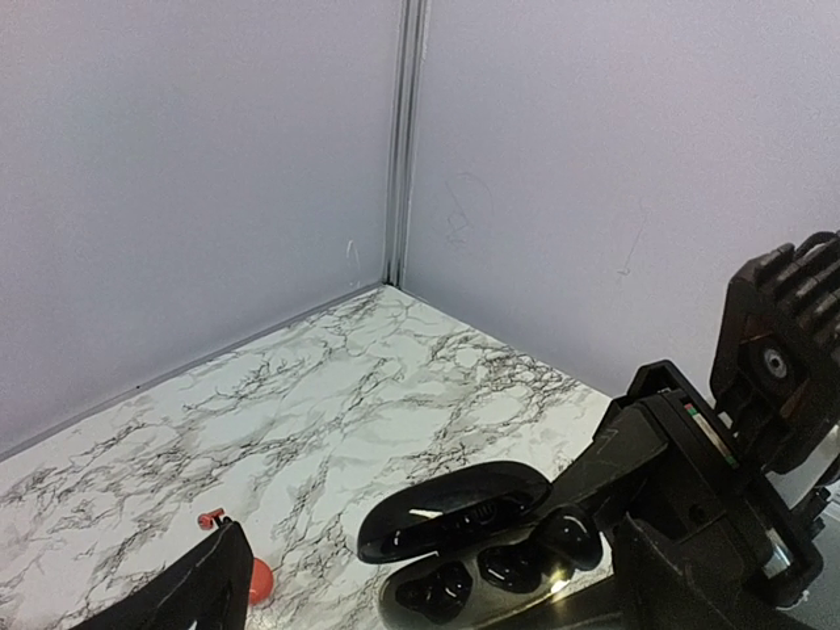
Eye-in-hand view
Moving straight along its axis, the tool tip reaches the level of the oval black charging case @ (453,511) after 1.3 cm.
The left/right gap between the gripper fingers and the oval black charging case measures 0.5 cm right.
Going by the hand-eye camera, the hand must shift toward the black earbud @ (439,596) down.
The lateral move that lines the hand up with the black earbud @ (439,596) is 0.2 cm right.
